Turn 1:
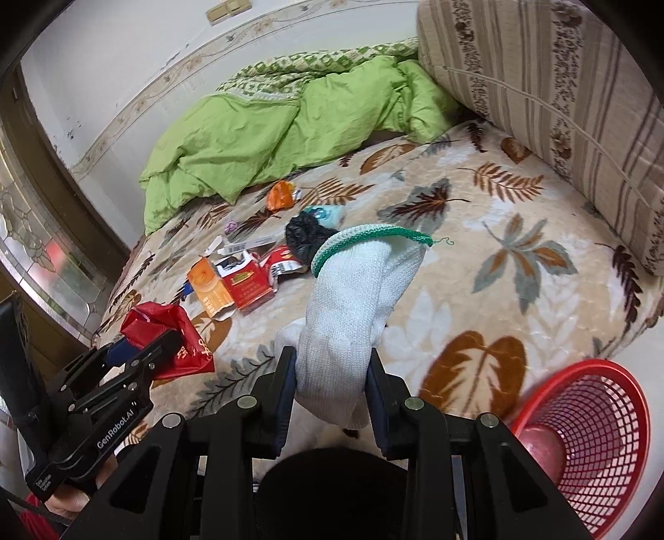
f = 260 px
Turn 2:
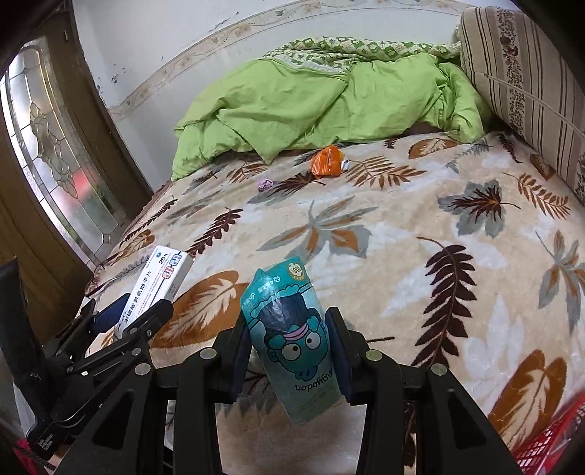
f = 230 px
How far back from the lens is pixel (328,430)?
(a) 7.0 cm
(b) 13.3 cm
b
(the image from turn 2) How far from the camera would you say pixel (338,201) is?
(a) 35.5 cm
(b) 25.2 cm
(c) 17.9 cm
a
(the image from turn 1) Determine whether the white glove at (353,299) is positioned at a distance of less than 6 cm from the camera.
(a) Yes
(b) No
b
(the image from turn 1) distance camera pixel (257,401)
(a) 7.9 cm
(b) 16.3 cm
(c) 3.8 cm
a
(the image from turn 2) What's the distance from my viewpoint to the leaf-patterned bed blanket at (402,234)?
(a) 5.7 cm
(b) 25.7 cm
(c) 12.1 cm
b
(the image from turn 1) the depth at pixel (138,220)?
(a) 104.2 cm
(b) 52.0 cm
a
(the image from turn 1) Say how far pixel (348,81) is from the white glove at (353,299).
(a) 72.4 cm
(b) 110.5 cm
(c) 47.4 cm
a
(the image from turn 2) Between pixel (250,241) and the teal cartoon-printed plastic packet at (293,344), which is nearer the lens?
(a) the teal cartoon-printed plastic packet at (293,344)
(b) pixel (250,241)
a
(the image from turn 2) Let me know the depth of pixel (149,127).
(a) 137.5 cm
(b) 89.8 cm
b
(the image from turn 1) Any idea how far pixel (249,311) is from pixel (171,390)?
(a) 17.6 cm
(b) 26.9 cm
a
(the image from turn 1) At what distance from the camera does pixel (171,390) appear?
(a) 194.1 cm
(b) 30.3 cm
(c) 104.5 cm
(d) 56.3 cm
b
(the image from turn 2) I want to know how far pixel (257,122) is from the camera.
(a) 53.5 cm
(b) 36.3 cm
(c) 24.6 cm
a
